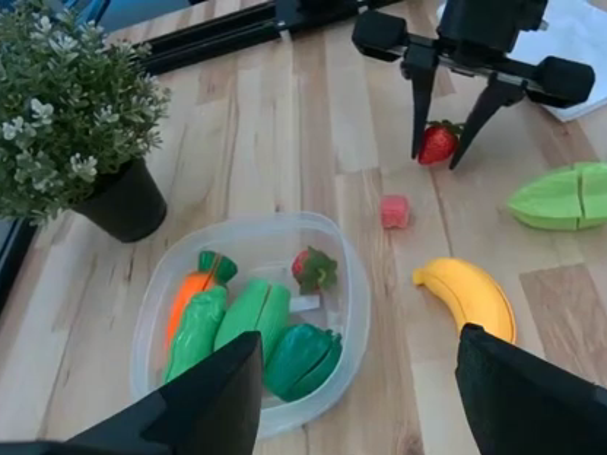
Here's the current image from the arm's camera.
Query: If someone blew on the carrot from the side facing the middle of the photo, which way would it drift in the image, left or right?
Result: Left.
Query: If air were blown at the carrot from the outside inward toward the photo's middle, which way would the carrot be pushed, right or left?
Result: Right.
